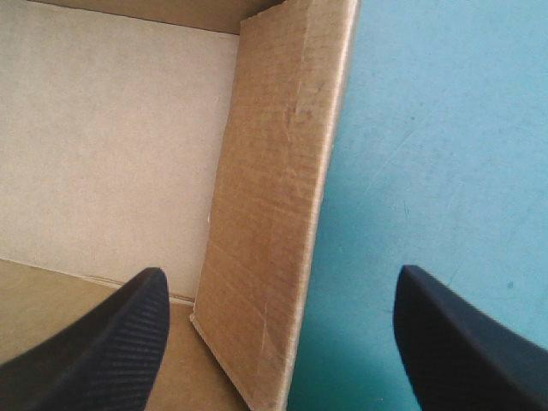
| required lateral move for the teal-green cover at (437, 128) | right |
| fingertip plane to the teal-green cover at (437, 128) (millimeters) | 148 |
